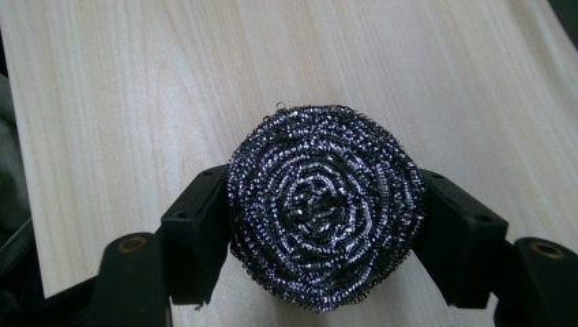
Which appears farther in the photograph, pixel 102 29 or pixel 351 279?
pixel 102 29

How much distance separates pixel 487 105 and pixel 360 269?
0.322 ft

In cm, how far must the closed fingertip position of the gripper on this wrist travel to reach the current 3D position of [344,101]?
3.8

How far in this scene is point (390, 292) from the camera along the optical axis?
0.114 m

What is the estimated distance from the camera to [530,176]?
0.117 metres

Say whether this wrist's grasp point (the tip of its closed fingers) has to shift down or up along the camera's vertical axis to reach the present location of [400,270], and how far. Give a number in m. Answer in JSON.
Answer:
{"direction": "down", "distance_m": 0.035}

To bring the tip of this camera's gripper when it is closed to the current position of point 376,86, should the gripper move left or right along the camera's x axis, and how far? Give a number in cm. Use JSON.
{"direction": "right", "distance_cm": 2.8}

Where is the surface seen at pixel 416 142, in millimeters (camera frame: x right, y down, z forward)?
(52, -9, 121)

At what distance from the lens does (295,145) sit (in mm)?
69

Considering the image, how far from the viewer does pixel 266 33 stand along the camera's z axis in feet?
0.426

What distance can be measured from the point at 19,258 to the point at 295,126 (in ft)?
0.808

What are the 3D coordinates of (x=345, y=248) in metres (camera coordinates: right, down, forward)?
(0.013, 0.019, 0.065)

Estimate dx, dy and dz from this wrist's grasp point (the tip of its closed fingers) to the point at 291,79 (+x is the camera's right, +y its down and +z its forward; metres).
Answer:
(-0.008, -0.042, 0.014)

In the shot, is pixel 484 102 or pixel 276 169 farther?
pixel 484 102

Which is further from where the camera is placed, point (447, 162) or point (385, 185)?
point (447, 162)

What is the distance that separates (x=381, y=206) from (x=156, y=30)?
4.90 inches

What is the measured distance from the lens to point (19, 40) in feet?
0.439

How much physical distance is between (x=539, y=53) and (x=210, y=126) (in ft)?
0.463

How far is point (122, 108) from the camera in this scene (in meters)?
0.128

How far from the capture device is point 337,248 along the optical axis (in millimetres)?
65

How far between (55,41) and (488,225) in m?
0.178

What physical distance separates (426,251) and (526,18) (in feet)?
0.380

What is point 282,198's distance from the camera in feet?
0.220

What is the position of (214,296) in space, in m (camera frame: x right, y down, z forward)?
(-0.029, 0.053, 0.117)

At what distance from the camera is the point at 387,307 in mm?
114
